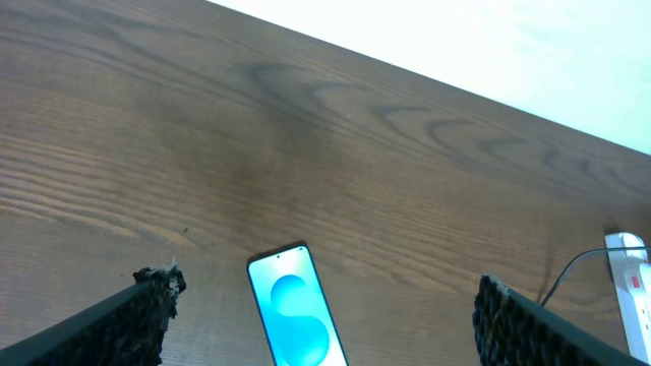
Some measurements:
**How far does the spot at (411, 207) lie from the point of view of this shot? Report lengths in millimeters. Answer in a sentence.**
In this image, the depth of the spot at (411, 207) is roughly 474 millimeters.

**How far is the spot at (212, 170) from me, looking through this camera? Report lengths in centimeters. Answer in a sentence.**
From the viewpoint of this photo, the spot at (212, 170) is 41 centimeters away.

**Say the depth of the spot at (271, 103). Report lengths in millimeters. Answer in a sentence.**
The spot at (271, 103) appears at a camera distance of 462 millimeters.

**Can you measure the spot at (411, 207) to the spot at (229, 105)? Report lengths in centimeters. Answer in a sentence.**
A straight line from the spot at (411, 207) to the spot at (229, 105) would be 29 centimeters long.

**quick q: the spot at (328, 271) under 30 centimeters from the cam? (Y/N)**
N.

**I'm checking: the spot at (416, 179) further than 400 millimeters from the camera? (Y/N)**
Y.

